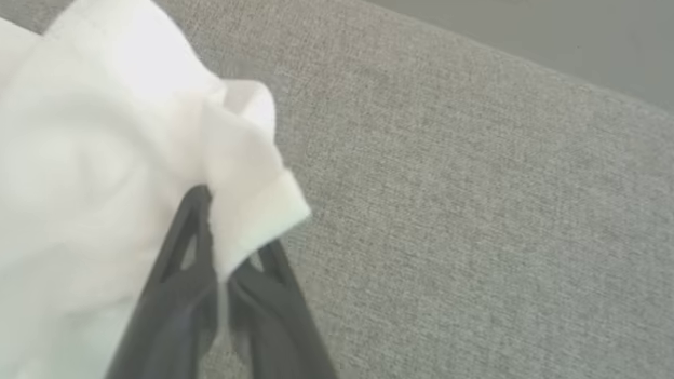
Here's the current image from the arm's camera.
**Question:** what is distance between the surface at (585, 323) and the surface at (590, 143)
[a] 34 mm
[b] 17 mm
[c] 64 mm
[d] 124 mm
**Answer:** [c]

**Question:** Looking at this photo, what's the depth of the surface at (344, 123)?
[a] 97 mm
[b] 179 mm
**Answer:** [b]

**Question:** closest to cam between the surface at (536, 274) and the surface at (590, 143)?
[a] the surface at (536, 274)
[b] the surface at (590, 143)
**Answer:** [a]

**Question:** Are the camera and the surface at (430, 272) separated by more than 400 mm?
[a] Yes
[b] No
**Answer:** [b]

